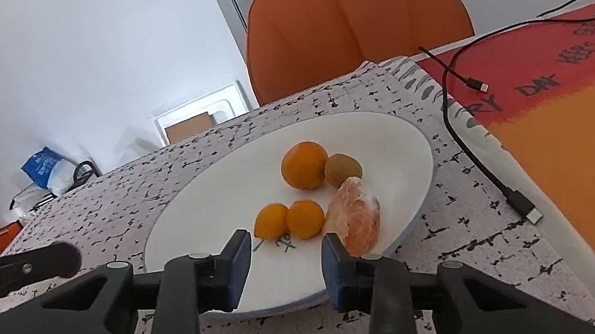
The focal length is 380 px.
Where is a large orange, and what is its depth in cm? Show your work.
Position in the image: (303, 164)
Endpoints: (299, 189), (308, 141)
Apparent span = sqrt((308 - 299)^2 + (189 - 141)^2) = 49 px
True span: about 3.7 cm
Depth = focal length * true span / apparent span = 380 * 3.7 / 49 = 28.7 cm
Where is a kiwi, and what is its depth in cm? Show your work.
Position in the image: (339, 166)
Endpoints: (324, 176), (358, 161)
Apparent span = sqrt((358 - 324)^2 + (176 - 161)^2) = 37 px
True span: about 2.6 cm
Depth = focal length * true span / apparent span = 380 * 2.6 / 37 = 26.7 cm
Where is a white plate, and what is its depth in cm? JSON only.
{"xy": [224, 200], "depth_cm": 30.6}
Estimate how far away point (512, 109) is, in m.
0.29
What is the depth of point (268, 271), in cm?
23.2
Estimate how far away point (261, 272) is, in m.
0.23
